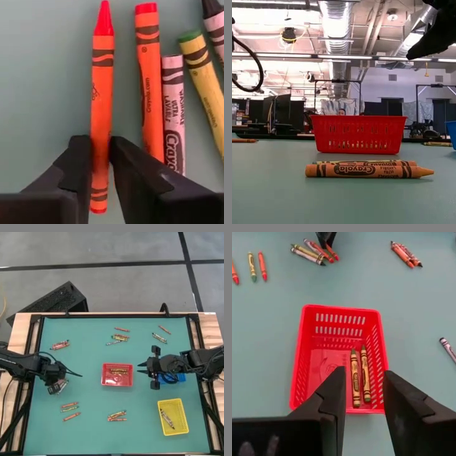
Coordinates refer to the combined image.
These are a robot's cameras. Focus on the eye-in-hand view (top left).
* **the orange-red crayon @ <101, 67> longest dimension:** 8.7 centimetres
